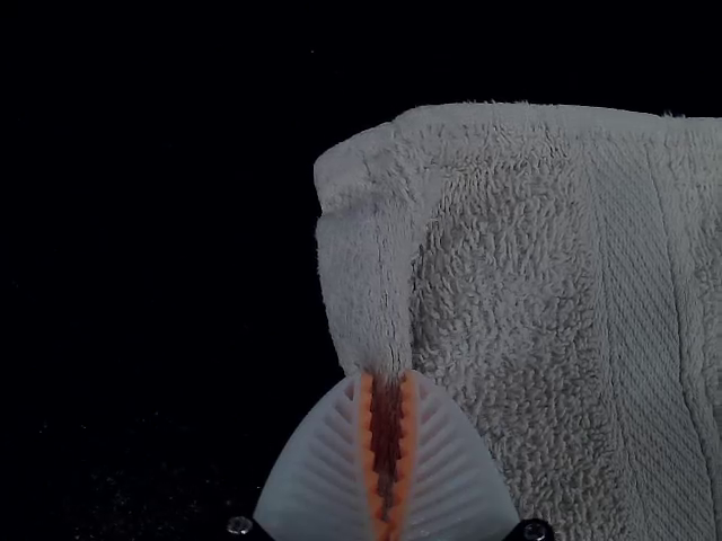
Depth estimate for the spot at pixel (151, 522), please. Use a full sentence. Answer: Relative to the camera, the spot at pixel (151, 522) sits at a depth of 4.3 inches.
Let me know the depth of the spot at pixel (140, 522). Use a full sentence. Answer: The spot at pixel (140, 522) sits 4.2 inches from the camera.
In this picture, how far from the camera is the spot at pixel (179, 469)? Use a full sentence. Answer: Judging by eye, the spot at pixel (179, 469) is 4.4 inches from the camera.
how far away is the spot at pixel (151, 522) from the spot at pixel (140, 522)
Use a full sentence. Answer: The real-world distance between the spot at pixel (140, 522) and the spot at pixel (151, 522) is approximately 0.1 inches.
